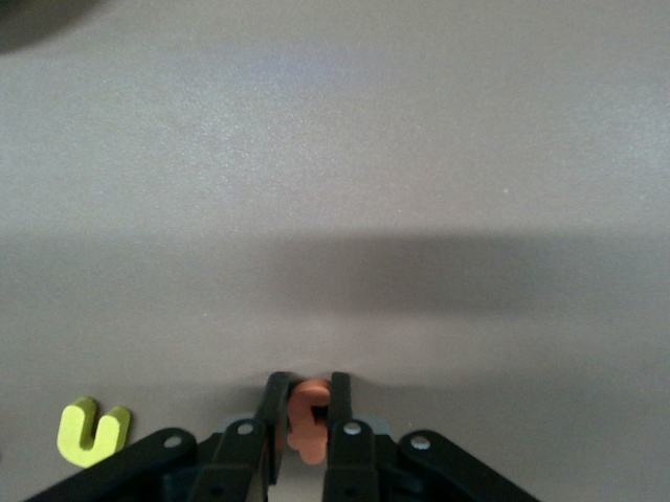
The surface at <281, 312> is 0mm above the tabletop.
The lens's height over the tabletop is 150mm.
